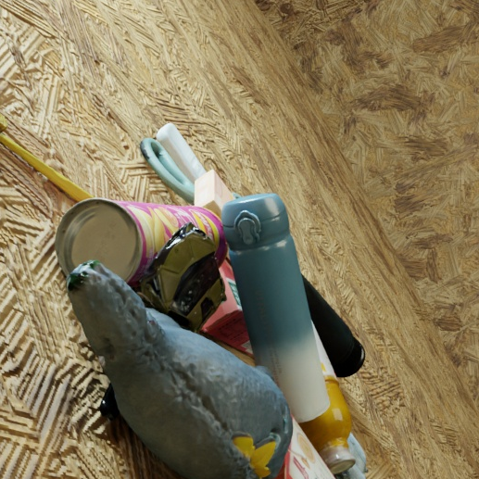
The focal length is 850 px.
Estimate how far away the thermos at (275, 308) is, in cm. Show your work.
Edge pixels: (249, 195), (307, 422)
Actual span parallel to the image plane ≈ 22.1 cm
Apparent span = √((307 - 249)² + (422 - 195)²) = 234 px
Depth = focal length · actual span / apparent span = 850 · 22.1 / 234 = 80.3 cm
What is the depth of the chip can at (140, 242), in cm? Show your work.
Edge pixels: (55, 236), (226, 251)
Actual span parallel to the image plane ≈ 14.3 cm
Apparent span = √((226 - 55)² + (251 - 236)²) = 172 px
Depth = focal length · actual span / apparent span = 850 · 14.3 / 172 = 70.7 cm
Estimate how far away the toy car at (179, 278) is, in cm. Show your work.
Edge pixels: (204, 232), (148, 306)
Actual span parallel to the image plane ≈ 7.3 cm
Apparent span = √((204 - 148)² + (306 - 232)²) = 93 px
Depth = focal length · actual span / apparent span = 850 · 7.3 / 93 = 66.7 cm
